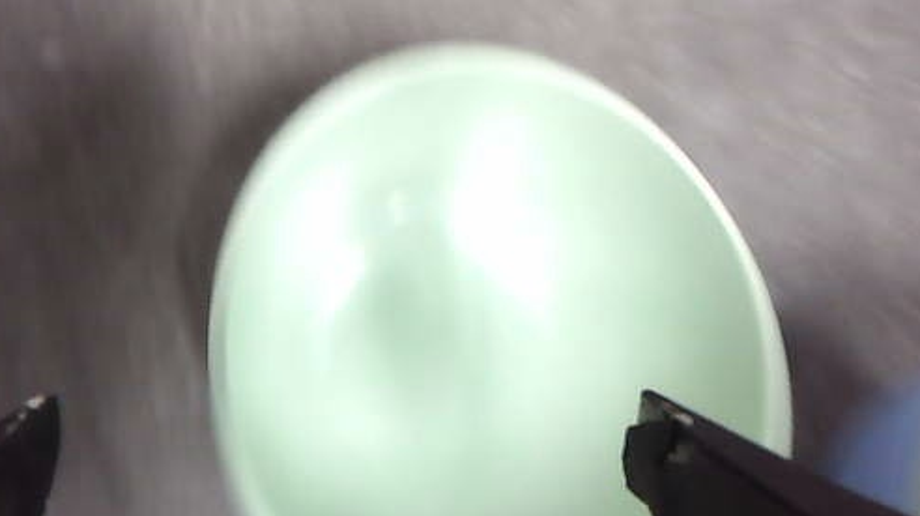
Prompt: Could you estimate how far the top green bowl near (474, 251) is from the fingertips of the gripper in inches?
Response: 4.8 inches.

